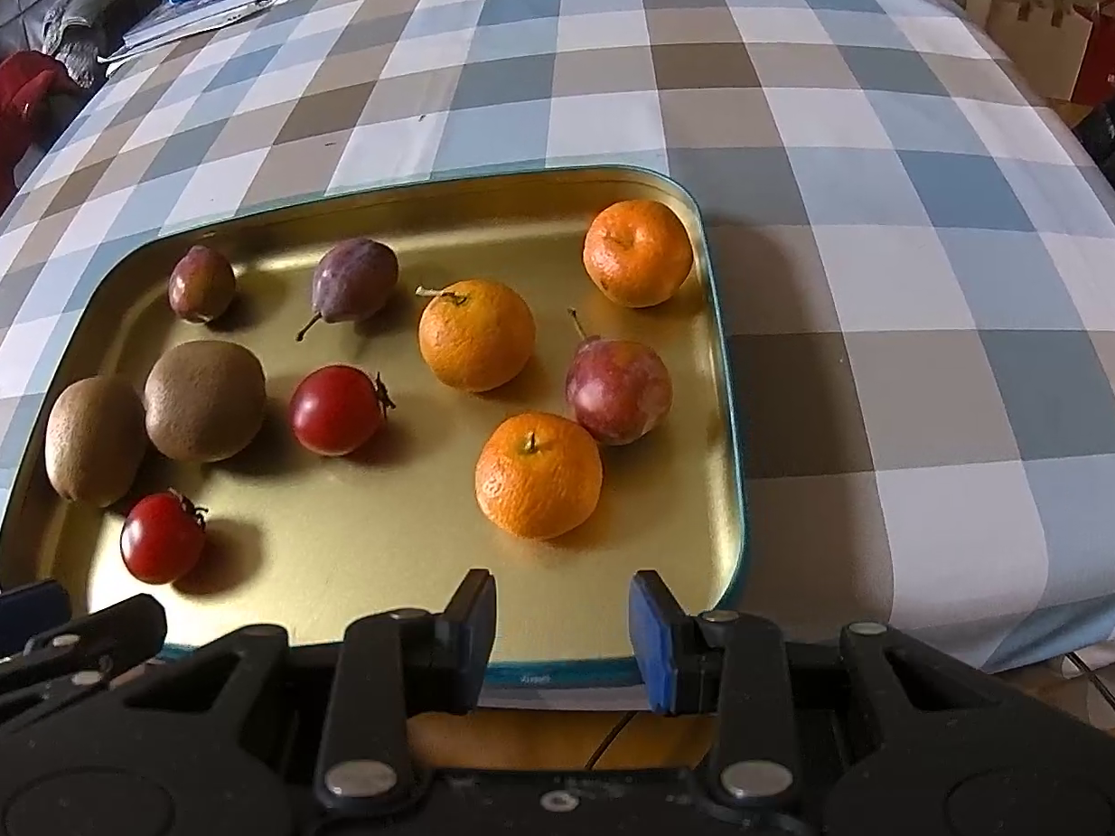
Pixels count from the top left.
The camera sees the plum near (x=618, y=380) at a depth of 9 in.
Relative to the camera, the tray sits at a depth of 9 in.
